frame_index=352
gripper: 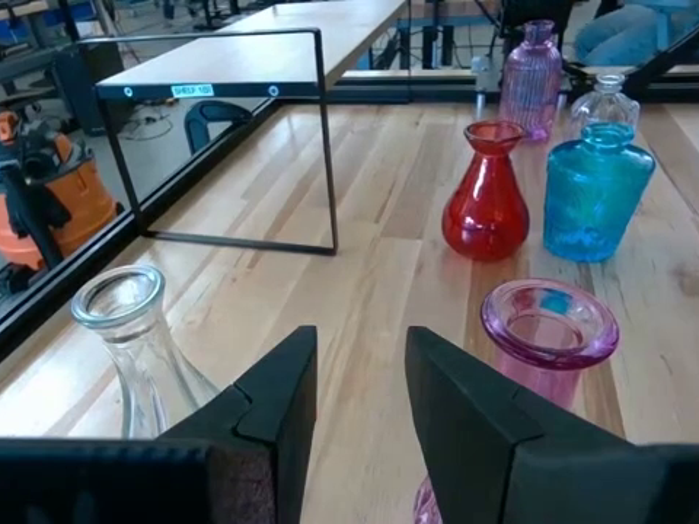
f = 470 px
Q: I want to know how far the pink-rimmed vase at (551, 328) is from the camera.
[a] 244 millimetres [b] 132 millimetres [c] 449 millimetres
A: [b] 132 millimetres
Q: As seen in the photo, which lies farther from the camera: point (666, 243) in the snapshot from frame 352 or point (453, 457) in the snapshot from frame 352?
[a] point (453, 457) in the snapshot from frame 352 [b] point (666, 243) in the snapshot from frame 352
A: [b] point (666, 243) in the snapshot from frame 352
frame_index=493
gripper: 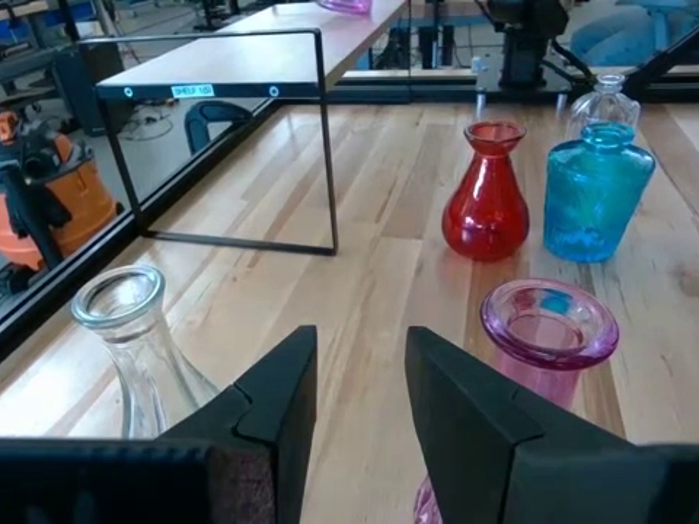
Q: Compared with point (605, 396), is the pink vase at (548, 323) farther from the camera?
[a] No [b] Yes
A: [a] No
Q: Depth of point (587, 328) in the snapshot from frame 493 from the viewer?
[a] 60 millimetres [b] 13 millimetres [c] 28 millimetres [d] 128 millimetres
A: [d] 128 millimetres
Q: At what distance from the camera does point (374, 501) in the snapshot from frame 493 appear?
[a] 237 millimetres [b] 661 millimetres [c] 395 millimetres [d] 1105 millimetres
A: [a] 237 millimetres
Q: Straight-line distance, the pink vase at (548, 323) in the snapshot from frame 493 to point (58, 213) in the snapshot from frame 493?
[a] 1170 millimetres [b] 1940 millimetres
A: [b] 1940 millimetres
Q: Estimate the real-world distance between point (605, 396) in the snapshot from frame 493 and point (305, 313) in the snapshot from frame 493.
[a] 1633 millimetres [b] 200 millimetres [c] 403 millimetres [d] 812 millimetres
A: [b] 200 millimetres
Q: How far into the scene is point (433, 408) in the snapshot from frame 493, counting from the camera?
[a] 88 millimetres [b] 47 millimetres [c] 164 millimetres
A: [a] 88 millimetres
